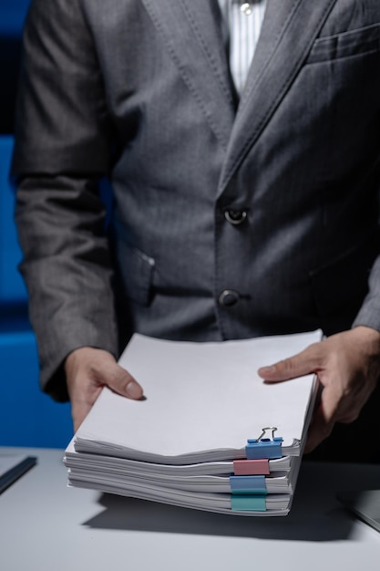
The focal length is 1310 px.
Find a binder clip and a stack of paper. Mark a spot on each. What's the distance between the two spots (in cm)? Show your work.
Binder clip: pixel (264, 445), depth ≈ 116.0 cm
Stack of paper: pixel (200, 428), depth ≈ 122.3 cm
Offset in the image plane ≈ 5.8 cm
Depth offset = 122.3 - 116.0 = 6.3 cm
Straight-line distance = sqrt(offset in the image plane^2 + depth offset^2) = sqrt(5.8^2 + 6.3^2) = 8.6 cm
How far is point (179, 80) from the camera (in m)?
1.451
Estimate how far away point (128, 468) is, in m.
1.197
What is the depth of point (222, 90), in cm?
144.1
